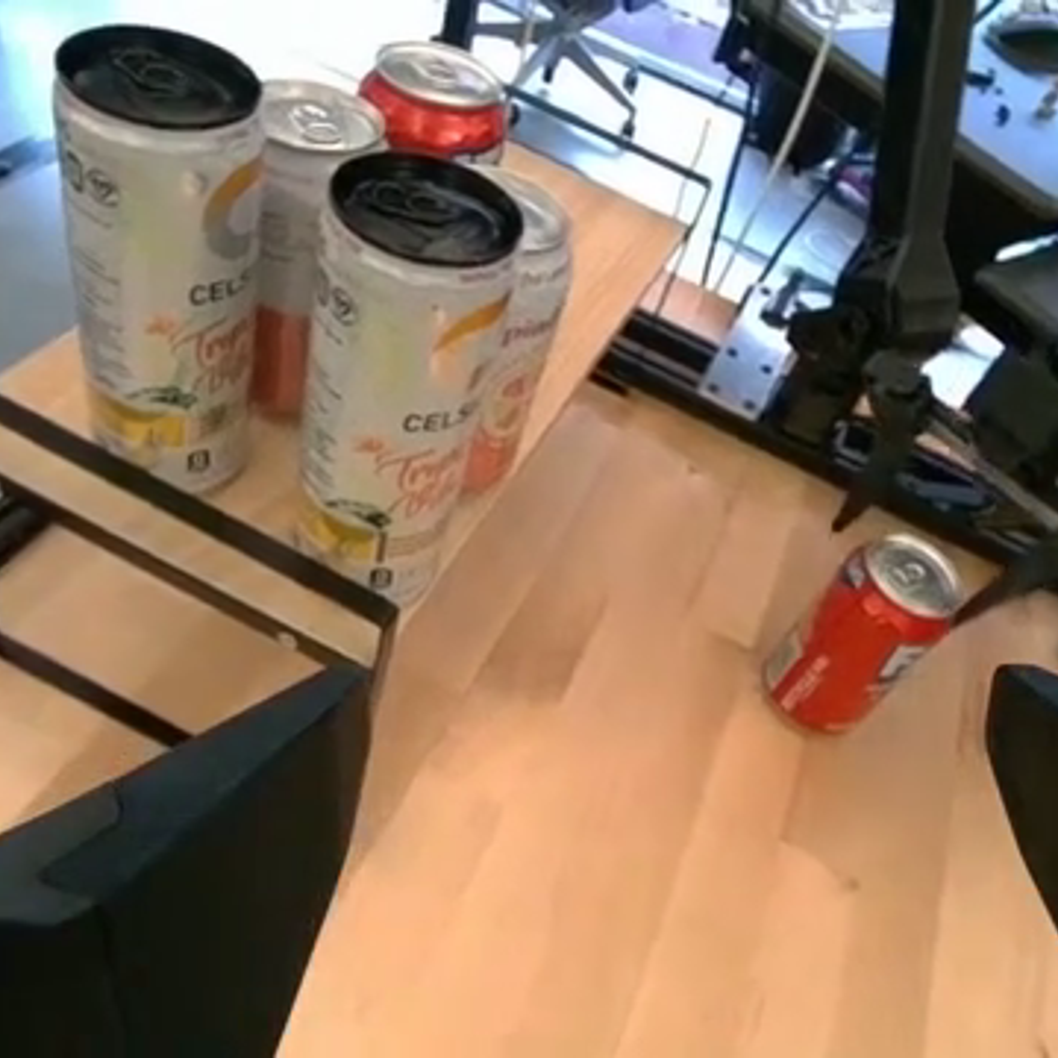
If motion from the red can near column 877, row 621's position to the silver can near column 545, row 265's position continued one more equal step, would it end up to the right or left of the silver can near column 545, row 265?
[1] left [2] right
Answer: 1
Is the claim 'the red can near column 877, row 621 is not on the left side of the photo' correct?
[1] no [2] yes
Answer: 2
